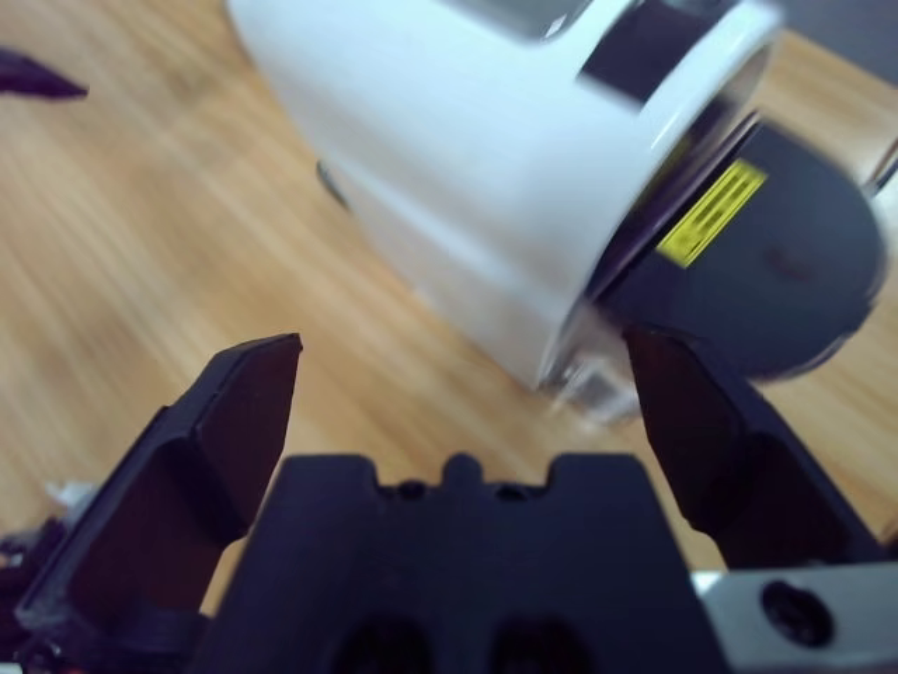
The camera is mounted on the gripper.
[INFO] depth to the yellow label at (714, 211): 6 in.
